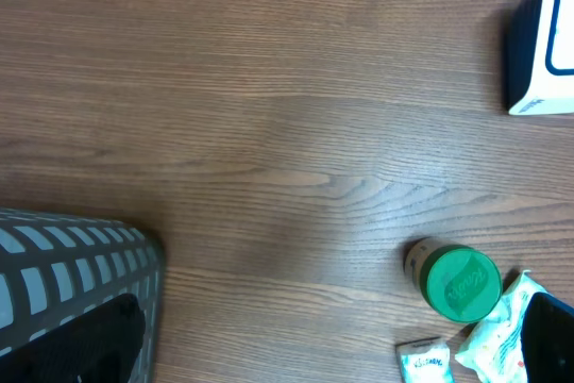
**If objects were handed over in order from the top of the image to the bottom, which of the packet near 422,354 or the jar lid near 462,293 would be handed over first?
Options: the packet | the jar lid**
the jar lid

**Treating the picture as a map oriented with south at the top, which is further south: the jar lid near 462,293 or the packet near 422,354?
Options: the jar lid | the packet**
the jar lid

**If the image were rotated 180 degrees, which side would the grey basket near 56,262 be on, right or left?
Options: left | right**
right

